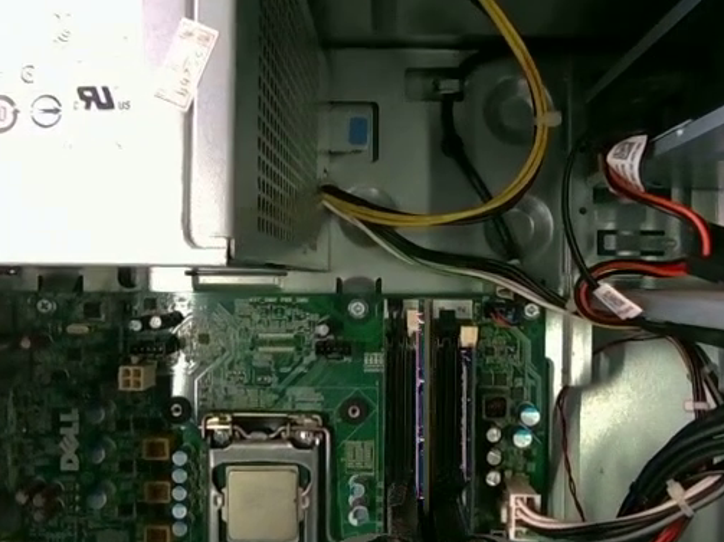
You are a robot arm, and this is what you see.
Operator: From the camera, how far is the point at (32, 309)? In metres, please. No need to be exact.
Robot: 0.25m
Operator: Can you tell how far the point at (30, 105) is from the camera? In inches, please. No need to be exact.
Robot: 4in
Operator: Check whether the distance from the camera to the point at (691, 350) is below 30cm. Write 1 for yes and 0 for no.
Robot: 1
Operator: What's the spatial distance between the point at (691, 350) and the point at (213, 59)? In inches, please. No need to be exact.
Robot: 8in
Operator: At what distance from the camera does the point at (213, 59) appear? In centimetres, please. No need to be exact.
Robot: 10cm
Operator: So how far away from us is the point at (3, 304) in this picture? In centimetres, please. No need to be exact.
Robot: 24cm
